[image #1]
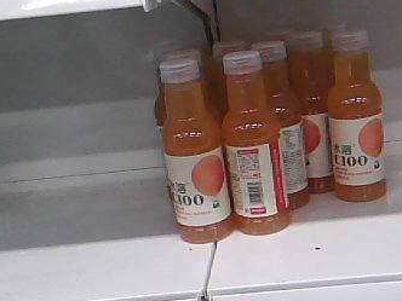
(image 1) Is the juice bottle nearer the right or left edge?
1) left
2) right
2)
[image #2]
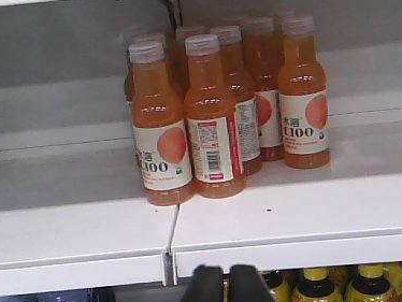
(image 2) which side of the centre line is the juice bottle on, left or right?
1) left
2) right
2)
